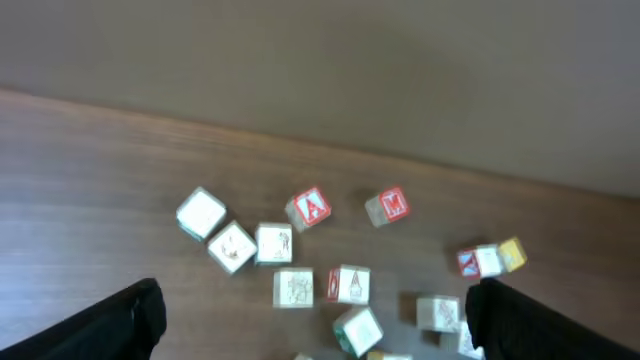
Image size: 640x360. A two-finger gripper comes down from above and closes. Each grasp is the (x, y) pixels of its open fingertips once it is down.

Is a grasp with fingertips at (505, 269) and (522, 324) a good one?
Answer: No

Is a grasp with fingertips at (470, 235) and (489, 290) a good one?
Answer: Yes

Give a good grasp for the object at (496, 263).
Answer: [[477, 238], [493, 283]]

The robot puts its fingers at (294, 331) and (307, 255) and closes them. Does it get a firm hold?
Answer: Yes

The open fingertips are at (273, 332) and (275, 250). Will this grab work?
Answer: No

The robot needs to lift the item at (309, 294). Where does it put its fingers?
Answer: [[260, 289], [315, 289]]

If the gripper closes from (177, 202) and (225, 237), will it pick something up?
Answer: No

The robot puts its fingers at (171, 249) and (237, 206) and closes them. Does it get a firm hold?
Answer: Yes

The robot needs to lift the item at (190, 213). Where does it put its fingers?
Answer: [[168, 236], [231, 205]]

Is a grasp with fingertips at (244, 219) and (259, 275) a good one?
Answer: Yes

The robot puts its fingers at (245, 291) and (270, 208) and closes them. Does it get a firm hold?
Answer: Yes

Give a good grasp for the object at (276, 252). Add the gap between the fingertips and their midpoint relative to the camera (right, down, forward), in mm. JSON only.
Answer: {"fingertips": [[243, 217], [254, 278]], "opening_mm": 57, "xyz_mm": [-66, 61, 301]}

